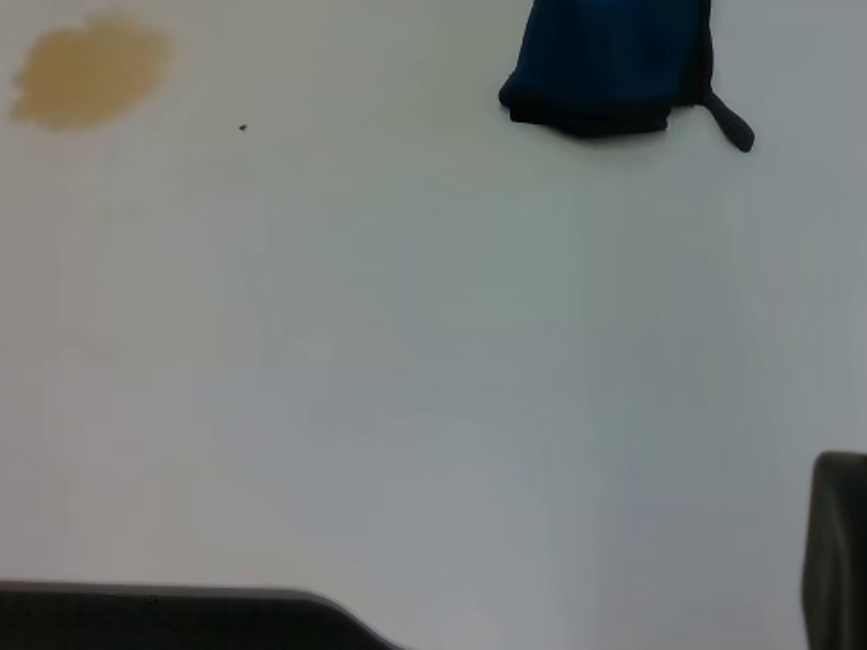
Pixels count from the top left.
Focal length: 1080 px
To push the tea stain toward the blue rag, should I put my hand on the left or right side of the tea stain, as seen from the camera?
Left.
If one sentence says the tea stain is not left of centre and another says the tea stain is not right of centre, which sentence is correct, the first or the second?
The second.
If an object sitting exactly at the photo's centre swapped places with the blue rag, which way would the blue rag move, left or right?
Left.
